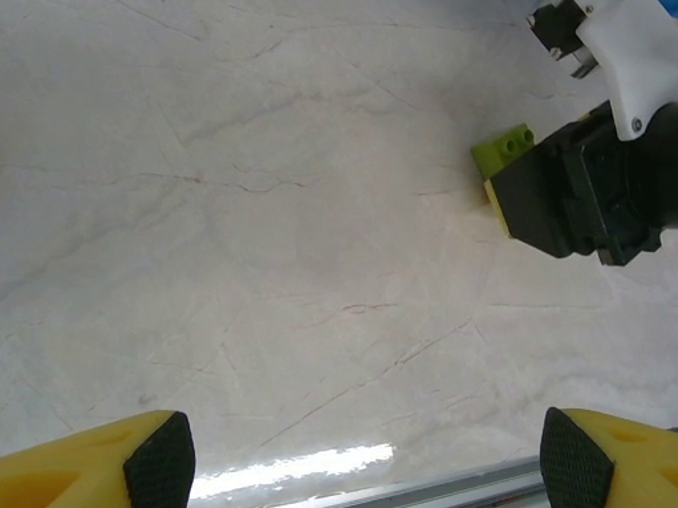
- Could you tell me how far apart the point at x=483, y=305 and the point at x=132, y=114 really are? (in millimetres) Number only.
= 215
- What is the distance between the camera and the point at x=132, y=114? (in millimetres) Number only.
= 228
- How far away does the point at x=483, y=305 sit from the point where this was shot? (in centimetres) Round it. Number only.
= 31
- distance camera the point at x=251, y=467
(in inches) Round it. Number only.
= 10
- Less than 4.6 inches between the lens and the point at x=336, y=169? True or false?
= False
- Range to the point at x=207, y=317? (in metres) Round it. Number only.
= 0.24
